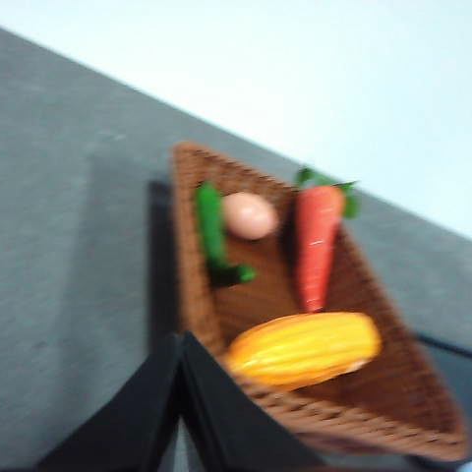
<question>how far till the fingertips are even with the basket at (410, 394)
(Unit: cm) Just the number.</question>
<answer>14.7</answer>
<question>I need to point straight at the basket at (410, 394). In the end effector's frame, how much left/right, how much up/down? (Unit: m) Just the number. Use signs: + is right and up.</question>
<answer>0.158, -0.140</answer>
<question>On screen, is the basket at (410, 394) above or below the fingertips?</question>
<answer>below</answer>
